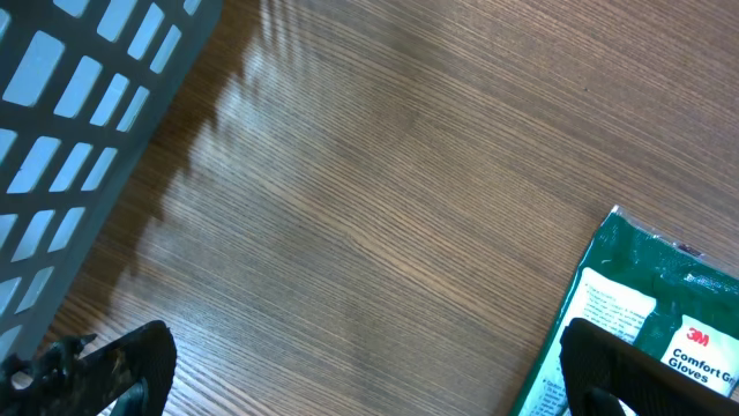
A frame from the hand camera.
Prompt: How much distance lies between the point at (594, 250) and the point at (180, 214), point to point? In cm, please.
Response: 28.1 cm

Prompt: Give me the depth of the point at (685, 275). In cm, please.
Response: 25.1 cm

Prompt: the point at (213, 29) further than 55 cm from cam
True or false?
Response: false

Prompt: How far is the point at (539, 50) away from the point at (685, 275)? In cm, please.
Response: 18.2 cm

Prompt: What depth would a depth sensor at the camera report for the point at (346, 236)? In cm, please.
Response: 25.3 cm

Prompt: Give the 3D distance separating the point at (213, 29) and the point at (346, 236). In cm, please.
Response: 16.6 cm

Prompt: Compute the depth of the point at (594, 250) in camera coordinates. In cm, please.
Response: 25.4 cm

